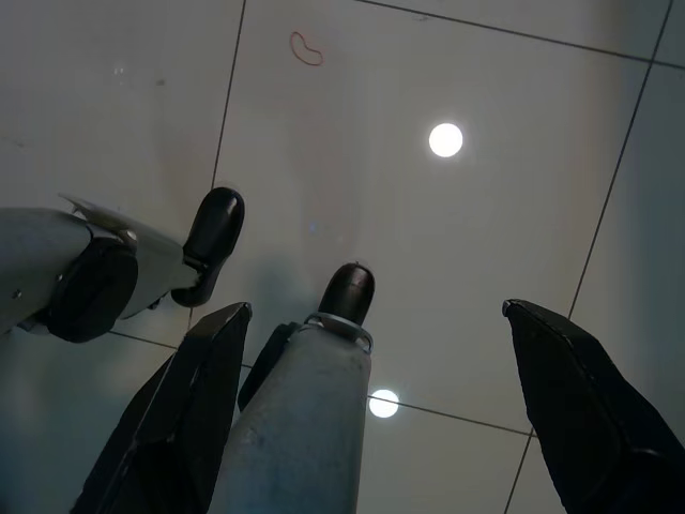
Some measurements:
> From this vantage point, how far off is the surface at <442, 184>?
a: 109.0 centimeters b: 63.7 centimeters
b
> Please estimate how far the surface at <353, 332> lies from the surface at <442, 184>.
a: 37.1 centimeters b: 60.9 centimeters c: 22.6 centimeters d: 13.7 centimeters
a
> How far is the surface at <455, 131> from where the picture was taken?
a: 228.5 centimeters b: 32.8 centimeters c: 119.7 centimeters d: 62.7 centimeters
d
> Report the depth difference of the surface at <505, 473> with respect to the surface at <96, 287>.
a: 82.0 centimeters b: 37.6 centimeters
b
